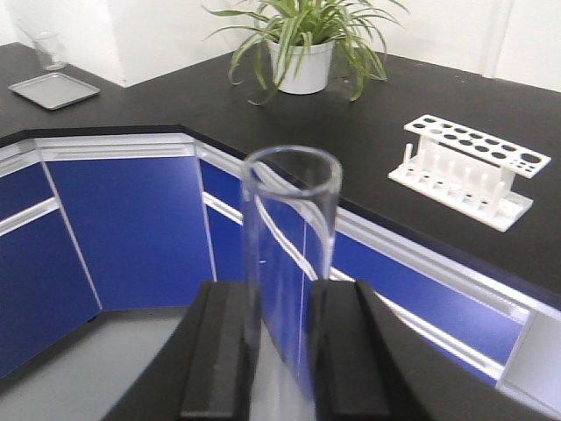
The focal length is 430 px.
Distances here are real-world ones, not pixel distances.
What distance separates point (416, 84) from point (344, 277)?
0.59 meters

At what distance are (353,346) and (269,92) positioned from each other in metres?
1.09

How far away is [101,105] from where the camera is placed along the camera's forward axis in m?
1.09

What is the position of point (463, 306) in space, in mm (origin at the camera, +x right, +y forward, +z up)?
(303, 718, -182)

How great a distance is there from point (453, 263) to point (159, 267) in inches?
35.57

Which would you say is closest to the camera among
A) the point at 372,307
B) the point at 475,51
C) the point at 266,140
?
the point at 372,307

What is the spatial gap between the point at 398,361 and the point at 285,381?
0.106ft

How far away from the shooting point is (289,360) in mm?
99

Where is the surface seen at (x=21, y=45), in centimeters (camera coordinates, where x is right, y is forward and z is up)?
(-89.4, 151.5, 52.5)

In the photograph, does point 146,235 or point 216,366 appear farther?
point 146,235

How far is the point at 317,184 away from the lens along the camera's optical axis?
10.6cm

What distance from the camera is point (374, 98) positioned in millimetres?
1091

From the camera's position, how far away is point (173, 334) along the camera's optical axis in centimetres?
9.2

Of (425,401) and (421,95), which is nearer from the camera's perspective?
(425,401)

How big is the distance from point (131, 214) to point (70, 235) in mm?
189

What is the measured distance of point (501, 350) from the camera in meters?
0.71

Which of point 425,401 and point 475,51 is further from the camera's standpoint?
point 475,51

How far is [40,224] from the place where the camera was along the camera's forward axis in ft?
3.72

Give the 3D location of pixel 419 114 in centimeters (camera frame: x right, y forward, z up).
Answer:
(32.6, 101.2, 19.1)

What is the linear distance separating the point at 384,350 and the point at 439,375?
0.49 inches

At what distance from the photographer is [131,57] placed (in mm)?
1154

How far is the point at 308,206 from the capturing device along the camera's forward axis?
9.2 cm

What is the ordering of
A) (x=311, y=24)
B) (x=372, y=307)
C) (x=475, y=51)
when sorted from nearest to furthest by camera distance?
(x=372, y=307), (x=311, y=24), (x=475, y=51)
